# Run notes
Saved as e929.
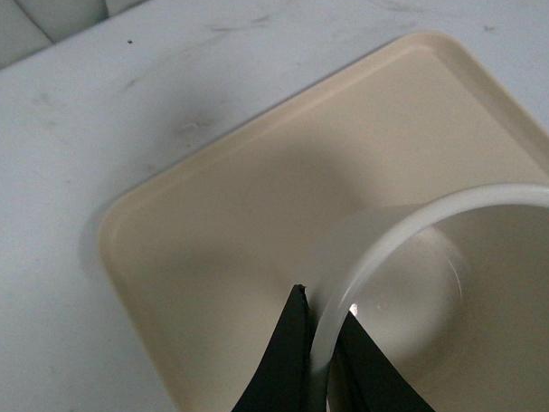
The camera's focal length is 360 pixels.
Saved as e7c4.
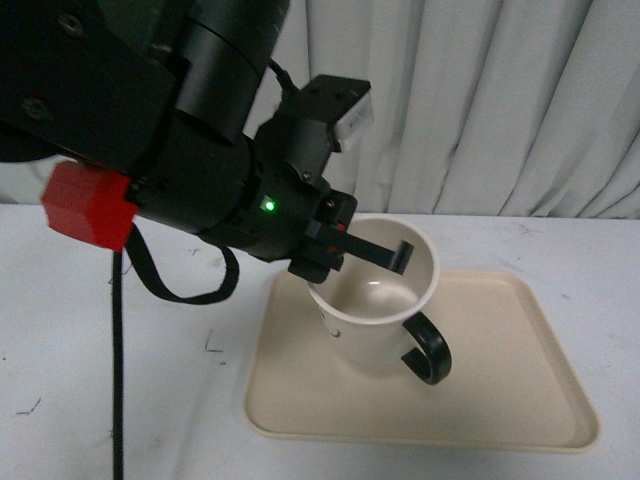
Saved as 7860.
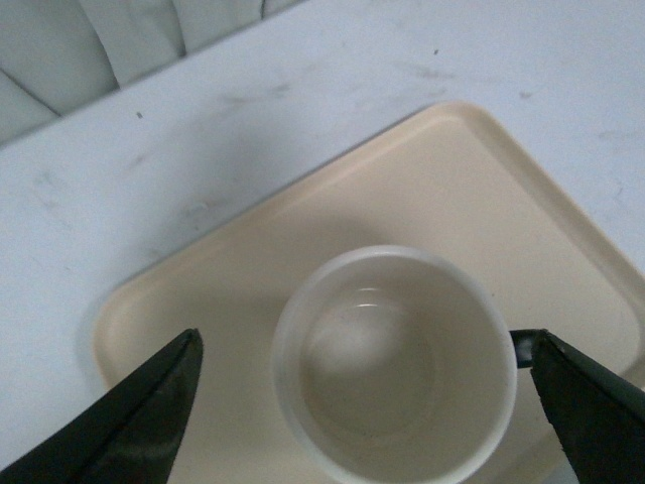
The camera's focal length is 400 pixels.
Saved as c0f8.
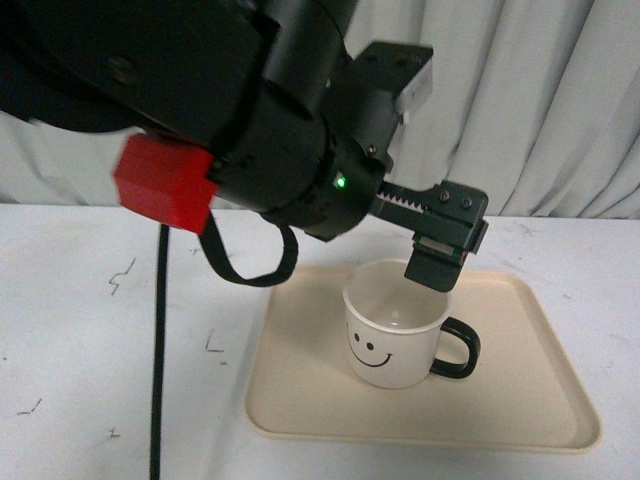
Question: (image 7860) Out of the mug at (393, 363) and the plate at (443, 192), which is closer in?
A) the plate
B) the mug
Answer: B

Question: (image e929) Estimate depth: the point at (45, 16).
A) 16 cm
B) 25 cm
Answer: B

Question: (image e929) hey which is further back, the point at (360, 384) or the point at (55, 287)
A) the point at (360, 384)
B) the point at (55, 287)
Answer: B

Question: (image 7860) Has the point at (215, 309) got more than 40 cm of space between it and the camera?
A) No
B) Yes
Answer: A

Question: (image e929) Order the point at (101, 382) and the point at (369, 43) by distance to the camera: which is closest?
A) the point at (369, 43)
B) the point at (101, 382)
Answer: B

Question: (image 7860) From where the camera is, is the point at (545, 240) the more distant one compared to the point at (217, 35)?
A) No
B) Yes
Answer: A

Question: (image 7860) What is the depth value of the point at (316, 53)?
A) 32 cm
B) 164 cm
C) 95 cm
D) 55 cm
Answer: A

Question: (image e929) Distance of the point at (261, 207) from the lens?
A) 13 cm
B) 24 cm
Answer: B

